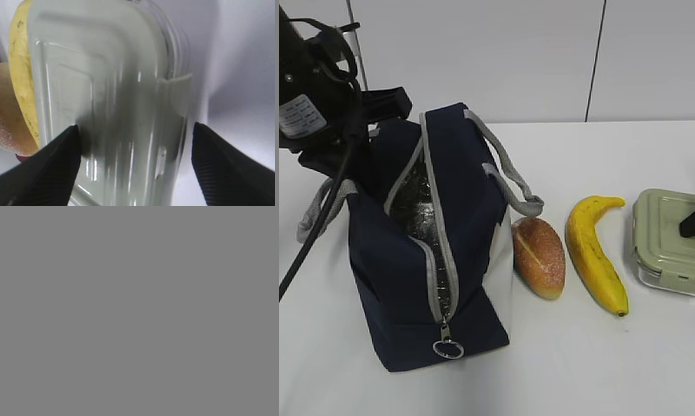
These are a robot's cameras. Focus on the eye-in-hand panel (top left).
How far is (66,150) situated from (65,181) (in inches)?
0.57

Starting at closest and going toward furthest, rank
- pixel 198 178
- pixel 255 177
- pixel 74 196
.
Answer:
pixel 255 177 < pixel 198 178 < pixel 74 196

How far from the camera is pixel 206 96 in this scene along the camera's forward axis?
129 millimetres

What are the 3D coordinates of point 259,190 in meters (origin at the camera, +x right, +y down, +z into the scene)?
(0.035, 0.028, 0.062)

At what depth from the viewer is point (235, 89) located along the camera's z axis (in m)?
0.118

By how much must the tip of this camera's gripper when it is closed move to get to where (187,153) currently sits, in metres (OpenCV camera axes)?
(0.036, 0.016, 0.028)

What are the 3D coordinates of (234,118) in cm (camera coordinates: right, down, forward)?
(5.5, 1.3, 12.3)

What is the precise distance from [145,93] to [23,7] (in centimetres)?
15.0

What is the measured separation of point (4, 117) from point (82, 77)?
0.170 m

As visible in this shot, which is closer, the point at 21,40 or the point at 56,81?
the point at 56,81

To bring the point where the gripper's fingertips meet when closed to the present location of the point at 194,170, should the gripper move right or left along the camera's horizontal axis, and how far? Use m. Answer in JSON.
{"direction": "right", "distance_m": 0.032}

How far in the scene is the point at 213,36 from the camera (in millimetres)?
118

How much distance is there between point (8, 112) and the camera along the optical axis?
22.9 centimetres

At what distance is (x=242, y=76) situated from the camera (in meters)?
0.114

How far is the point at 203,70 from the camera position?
0.415 ft

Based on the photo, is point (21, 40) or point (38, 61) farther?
point (21, 40)

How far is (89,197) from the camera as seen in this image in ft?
0.426

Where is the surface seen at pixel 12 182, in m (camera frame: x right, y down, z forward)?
(-0.040, 0.028, 0.068)

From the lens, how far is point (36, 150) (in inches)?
10.05

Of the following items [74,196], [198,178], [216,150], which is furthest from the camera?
[74,196]

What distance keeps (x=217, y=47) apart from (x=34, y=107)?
0.171m

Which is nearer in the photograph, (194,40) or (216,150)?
(216,150)

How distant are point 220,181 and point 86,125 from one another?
2.74 inches

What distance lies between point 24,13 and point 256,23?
0.562ft

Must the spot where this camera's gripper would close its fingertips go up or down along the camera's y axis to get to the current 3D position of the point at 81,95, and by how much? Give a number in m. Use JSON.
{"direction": "up", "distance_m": 0.025}

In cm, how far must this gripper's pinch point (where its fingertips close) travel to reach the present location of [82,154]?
3.3

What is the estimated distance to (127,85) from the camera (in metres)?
0.089
